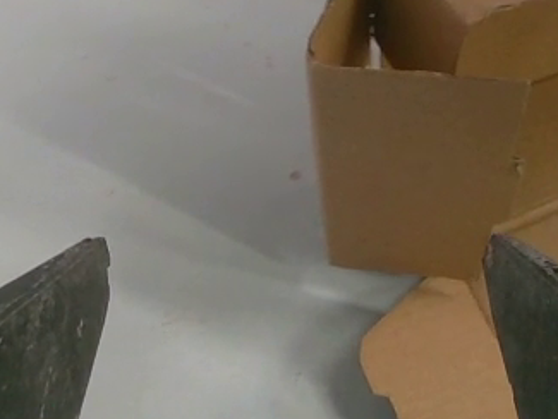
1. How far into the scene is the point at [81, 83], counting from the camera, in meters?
0.271 meters
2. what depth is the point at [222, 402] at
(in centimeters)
21.0 centimeters
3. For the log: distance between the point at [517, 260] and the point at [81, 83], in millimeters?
199 millimeters
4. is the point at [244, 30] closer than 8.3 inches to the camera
no
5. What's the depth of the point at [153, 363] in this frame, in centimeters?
21.5 centimeters
